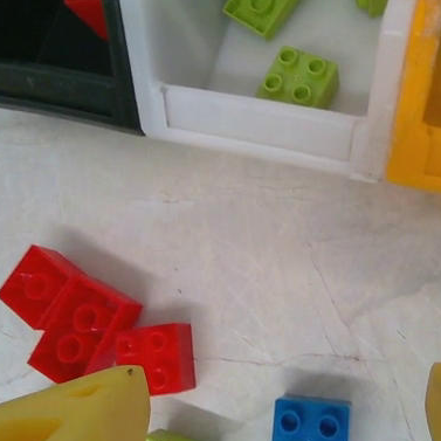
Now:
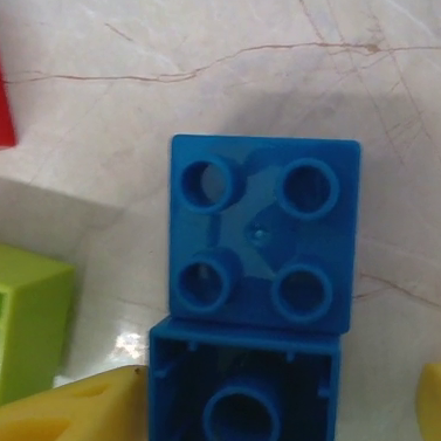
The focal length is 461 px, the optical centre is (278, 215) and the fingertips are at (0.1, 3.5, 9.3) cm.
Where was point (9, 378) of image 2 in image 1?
out of view
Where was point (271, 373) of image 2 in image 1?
out of view
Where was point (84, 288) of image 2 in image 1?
out of view
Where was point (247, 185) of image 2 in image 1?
[305, 422]
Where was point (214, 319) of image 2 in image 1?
out of view
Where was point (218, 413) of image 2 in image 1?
out of view
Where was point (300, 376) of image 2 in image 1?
out of view
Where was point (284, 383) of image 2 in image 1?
out of view
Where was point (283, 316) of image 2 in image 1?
out of view
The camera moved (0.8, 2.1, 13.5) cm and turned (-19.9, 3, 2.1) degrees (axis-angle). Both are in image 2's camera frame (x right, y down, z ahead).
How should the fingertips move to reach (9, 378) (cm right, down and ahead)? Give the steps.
Same point in image 1: out of view, so can't triangulate
Depth ≈ 8.5 cm
Right of the camera = (x − centre x) × depth / focal length = (9 − 278) × 8.5 / 461 = -5.0 cm
Down from the camera = (y − centre y) × depth / focal length = (378 − 215) × 8.5 / 461 = 3.0 cm
Offset = (right, down, depth) − fingertips = (-5.0, 3.0, 8.5) − (0.1, 3.5, 9.3) = (-5.1, -0.5, -0.8) cm
Between the fingers? no
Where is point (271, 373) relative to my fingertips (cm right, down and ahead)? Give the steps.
Same point in image 1: out of view, so can't triangulate
Depth ≈ 7.8 cm
Right of the camera = (x − centre x) × depth / focal length = (271 − 278) × 7.8 / 461 = -0.1 cm
Down from the camera = (y − centre y) × depth / focal length = (373 − 215) × 7.8 / 461 = 2.7 cm
Offset = (right, down, depth) − fingertips = (-0.1, 2.7, 7.8) − (0.1, 3.5, 9.3) = (-0.2, -0.8, -1.5) cm
Between the fingers? maybe
